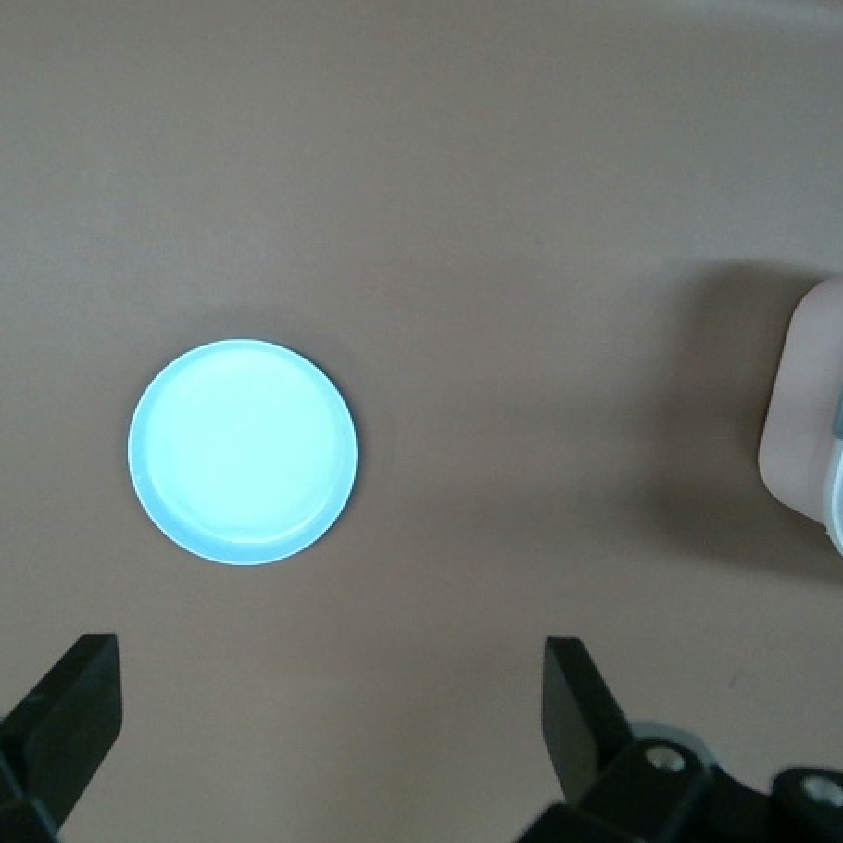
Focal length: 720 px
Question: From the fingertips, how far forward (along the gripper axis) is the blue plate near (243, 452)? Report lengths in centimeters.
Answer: 43.4 centimeters

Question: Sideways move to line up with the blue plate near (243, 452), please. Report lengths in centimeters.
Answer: left by 10.1 centimeters

